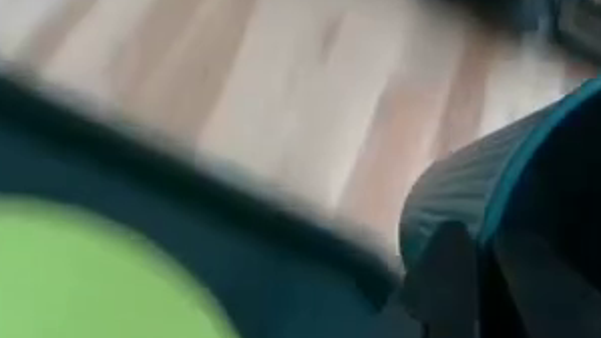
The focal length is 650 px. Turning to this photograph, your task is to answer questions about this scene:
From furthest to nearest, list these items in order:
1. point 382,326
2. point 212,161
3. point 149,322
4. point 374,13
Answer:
point 374,13
point 212,161
point 149,322
point 382,326

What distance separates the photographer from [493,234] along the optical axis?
92 mm

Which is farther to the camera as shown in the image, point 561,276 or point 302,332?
point 302,332

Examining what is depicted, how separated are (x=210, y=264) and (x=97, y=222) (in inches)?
2.32

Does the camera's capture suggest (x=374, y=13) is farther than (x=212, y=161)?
Yes

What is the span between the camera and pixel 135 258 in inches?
13.18

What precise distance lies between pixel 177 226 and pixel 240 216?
32mm

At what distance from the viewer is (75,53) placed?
0.38 metres

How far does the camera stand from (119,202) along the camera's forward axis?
13.80 inches

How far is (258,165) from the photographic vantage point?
383 millimetres

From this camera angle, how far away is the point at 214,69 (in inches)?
15.88

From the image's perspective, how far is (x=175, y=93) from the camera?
0.39 m

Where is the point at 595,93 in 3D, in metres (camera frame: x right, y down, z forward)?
(0.050, -0.013, 0.105)

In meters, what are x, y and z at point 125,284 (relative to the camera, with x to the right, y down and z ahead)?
(-0.081, 0.055, 0.327)

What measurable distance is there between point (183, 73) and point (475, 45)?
219mm

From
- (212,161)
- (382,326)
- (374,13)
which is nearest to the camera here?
(382,326)

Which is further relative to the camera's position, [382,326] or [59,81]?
[59,81]

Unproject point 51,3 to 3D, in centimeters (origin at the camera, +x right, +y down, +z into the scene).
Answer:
(-14.0, -9.5, 39.1)

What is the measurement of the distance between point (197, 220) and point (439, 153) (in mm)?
163

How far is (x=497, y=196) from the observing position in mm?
94

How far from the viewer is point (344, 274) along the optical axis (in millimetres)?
368

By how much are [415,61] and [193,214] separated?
0.637ft

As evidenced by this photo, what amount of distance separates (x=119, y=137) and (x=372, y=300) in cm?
16.1
